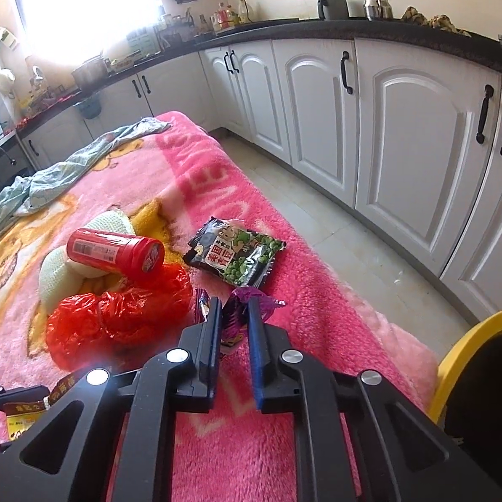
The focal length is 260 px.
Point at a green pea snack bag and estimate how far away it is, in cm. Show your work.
Position in the image: (236, 254)
Edge pixels: (220, 279), (245, 228)
Size in the image = sqrt((245 - 220)^2 + (279 - 228)^2) = 57 px
Actual size ≈ 4.8 cm
Depth = focal length * actual size / size in the image = 260 * 4.8 / 57 = 21.9 cm
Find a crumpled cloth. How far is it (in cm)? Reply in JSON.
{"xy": [38, 189], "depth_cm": 43.1}
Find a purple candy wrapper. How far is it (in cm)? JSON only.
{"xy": [236, 307], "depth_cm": 12.7}
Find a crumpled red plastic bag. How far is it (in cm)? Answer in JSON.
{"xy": [118, 315], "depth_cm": 14.7}
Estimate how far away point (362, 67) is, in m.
0.490
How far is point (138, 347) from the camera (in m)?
0.150
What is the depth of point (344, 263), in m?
0.847
